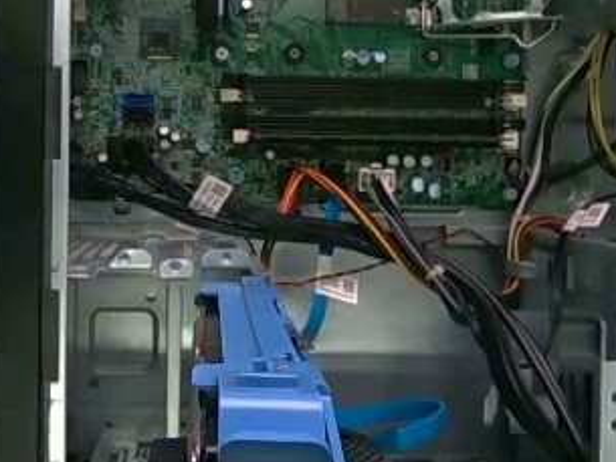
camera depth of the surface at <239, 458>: 127 millimetres
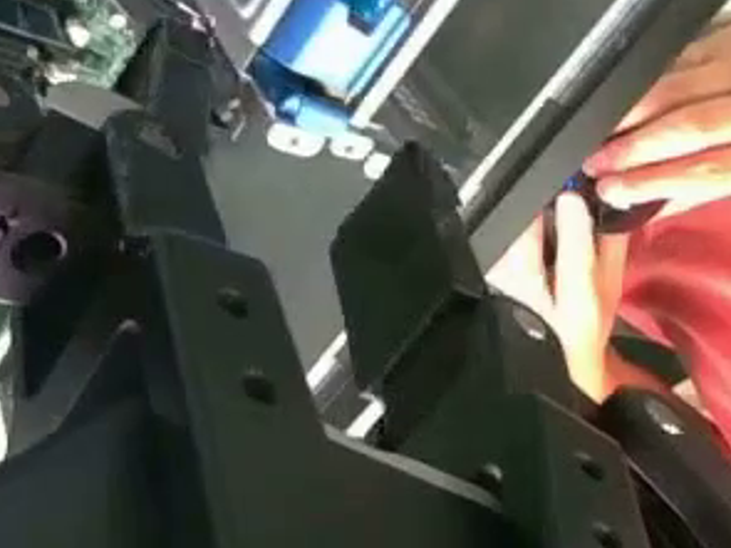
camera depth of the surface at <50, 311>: 110 millimetres
